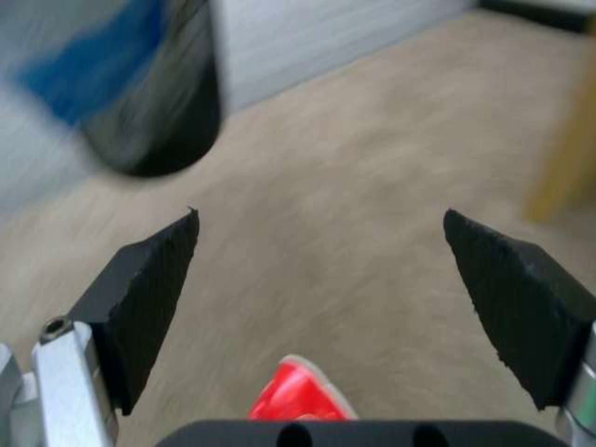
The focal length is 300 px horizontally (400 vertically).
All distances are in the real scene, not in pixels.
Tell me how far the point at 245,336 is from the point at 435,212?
29.4 centimetres

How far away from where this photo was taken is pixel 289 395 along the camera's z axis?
0.259m

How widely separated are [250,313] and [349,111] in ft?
1.296

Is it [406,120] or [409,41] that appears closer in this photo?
[406,120]

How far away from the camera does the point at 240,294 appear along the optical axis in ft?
1.273

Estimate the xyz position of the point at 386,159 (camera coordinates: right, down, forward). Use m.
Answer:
(0.153, -0.083, 0.514)

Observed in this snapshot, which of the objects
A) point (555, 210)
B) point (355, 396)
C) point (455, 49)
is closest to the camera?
point (355, 396)

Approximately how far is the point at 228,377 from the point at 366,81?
0.570 meters

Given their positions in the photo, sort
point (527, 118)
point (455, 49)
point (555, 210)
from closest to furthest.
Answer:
point (555, 210), point (527, 118), point (455, 49)

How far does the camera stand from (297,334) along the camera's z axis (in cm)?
34.6

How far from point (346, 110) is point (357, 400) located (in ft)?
1.473

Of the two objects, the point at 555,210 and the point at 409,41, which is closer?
the point at 555,210

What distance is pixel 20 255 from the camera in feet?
1.585

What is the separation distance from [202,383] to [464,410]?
265 mm

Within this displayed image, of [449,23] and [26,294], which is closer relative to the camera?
[26,294]

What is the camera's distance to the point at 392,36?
83.9 cm

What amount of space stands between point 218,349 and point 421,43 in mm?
763

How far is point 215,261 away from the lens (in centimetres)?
42.6

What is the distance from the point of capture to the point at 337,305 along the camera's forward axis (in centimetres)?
36.2

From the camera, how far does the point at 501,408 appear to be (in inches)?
10.98

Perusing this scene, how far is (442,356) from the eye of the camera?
0.313 m

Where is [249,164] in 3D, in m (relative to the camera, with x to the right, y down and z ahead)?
(-0.087, -0.083, 0.553)

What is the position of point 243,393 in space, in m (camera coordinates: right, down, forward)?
(-0.057, 0.133, 0.315)
